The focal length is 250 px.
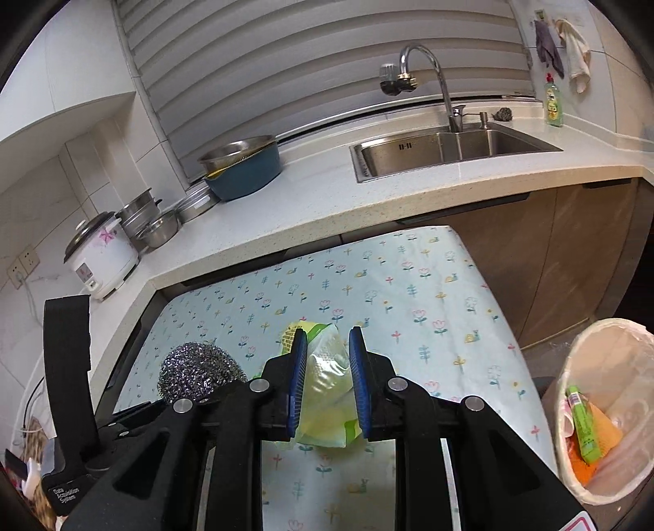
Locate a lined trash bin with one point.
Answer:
(588, 359)

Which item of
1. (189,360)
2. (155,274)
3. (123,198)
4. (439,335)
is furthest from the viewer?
(123,198)

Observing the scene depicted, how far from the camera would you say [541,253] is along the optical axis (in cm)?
46.8

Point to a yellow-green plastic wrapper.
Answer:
[327,375]

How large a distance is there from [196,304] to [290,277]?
0.234m

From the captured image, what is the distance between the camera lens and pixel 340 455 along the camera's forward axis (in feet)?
0.641

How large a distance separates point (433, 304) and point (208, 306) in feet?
1.363

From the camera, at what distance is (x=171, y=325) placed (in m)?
0.476

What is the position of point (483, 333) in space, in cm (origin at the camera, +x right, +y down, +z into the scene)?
(17.1, 6.5, 23.8)

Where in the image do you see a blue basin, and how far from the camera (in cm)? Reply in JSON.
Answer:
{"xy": [245, 170], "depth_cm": 68.4}

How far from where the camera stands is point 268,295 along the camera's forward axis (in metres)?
0.431

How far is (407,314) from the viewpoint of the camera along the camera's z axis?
30.0cm

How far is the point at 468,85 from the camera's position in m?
0.685

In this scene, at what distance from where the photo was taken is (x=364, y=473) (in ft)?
0.574

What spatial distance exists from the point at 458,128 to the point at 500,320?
75.3 cm

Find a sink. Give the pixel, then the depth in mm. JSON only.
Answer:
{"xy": [449, 150], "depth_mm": 745}

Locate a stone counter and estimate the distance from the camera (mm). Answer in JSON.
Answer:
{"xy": [310, 204], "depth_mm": 493}

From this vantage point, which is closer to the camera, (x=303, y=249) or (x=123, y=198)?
(x=303, y=249)

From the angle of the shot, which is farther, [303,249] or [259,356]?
[303,249]

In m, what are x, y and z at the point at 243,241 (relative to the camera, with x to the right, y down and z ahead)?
(-0.166, -0.065, 0.472)

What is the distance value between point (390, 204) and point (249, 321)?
0.304 m

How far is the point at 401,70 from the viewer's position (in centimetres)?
48.1
